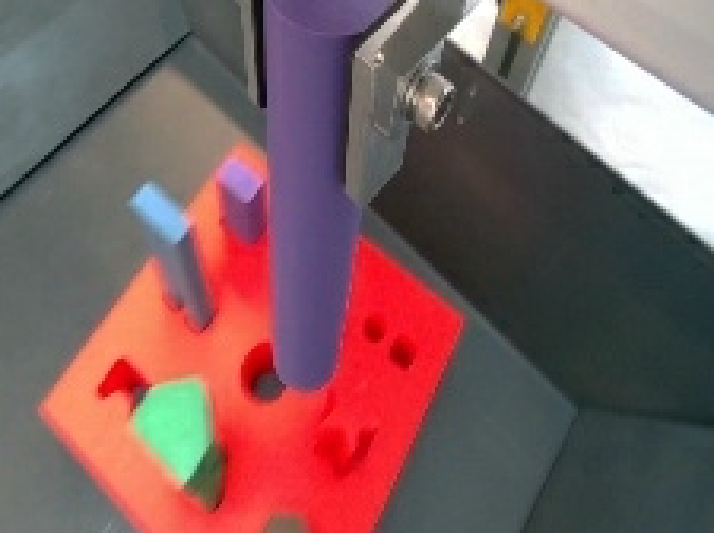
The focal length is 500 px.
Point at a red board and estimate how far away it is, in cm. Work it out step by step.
Position in the image: (334, 458)
Opposite edges: (118, 299), (385, 499)
Size in pixels = sqrt((385 - 118)**2 + (499 - 299)**2) = 334 px
Physical size ~ 23.0 cm
Distance from the camera = focal length * physical size / size in pixels = 500 * 23.0 / 334 = 34.4 cm
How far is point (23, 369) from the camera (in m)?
0.421
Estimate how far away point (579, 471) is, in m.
0.374
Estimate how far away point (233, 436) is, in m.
0.353
